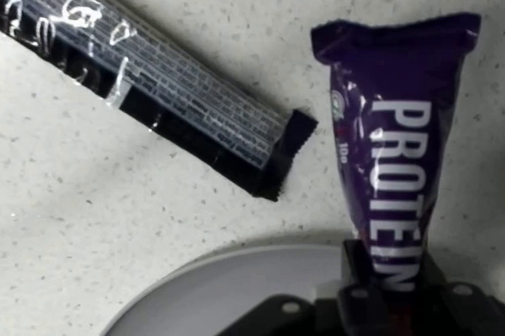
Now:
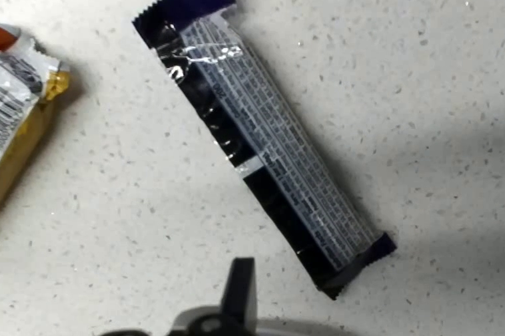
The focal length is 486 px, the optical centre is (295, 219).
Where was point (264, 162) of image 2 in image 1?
[130, 81]
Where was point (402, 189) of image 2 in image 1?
[295, 56]
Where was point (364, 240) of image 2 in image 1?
[272, 125]
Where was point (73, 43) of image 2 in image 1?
out of view
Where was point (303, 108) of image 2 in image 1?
[151, 8]
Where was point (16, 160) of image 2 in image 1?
out of view
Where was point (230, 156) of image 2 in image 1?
[94, 89]
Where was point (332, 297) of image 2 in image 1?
[273, 198]
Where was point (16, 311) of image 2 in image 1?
out of view
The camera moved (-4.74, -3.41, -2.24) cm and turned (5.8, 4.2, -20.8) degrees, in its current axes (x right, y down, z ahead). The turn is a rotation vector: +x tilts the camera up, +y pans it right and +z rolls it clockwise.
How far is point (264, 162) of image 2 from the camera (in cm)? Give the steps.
Match in image 1: (130, 81)
Lens distortion: small
Without the rotation = (130, 81) rotated by (-5.8, -4.2, 20.8) degrees = (147, 74)
Parallax in x = 147 - 264 = -117 px
Pixels from centre = 147 - 295 = -148 px
Depth = (focal length · move right - pixels from centre · move ahead) / parallax = (486 · (-4.74) - (-148) · (-2.24)) / (-117) = (-2303.64 - 331.52) / (-117) = -2635.16 / (-117) = 22.5 cm
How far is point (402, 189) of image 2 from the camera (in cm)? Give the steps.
Match in image 1: (295, 56)
Lens distortion: small
Without the rotation = (295, 56) rotated by (-5.8, -4.2, 20.8) degrees = (308, 112)
Parallax in x = 308 - 402 = -94 px
Pixels from centre = 308 - 295 = 13 px
Depth = (focal length · move right - pixels from centre · move ahead) / parallax = (486 · (-4.74) - 13 · (-2.24)) / (-94) = (-2303.64 - (-29.12)) / (-94) = -2274.52 / (-94) = 24.2 cm
